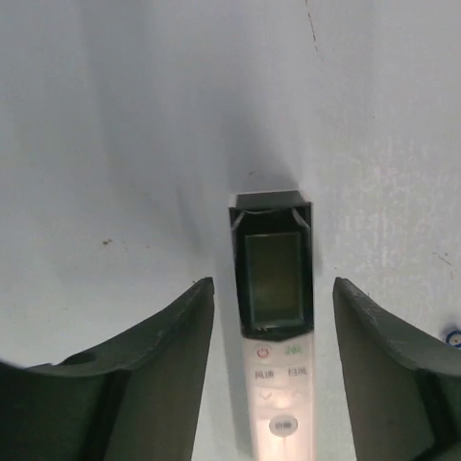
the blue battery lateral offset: right: 0.092m
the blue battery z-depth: 0.187m
